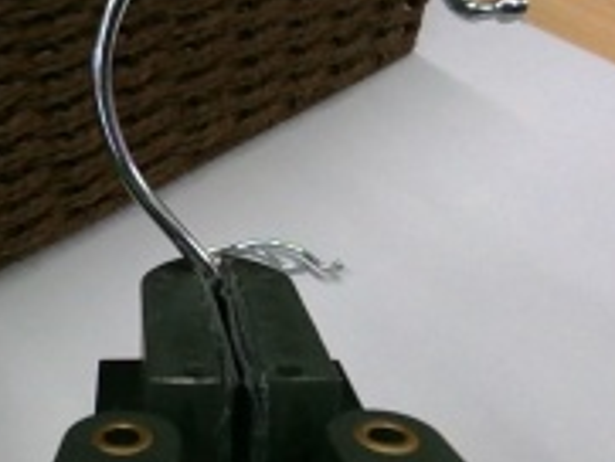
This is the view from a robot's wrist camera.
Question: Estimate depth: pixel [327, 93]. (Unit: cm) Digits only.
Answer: 33.9

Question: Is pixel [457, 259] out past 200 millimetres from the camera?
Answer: Yes

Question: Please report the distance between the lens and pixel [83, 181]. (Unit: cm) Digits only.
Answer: 25.9

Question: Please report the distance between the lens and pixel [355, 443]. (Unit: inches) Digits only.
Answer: 2.9

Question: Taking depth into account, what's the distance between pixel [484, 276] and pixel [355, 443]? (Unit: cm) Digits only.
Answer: 21.8

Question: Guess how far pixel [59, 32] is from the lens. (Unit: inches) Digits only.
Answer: 8.7

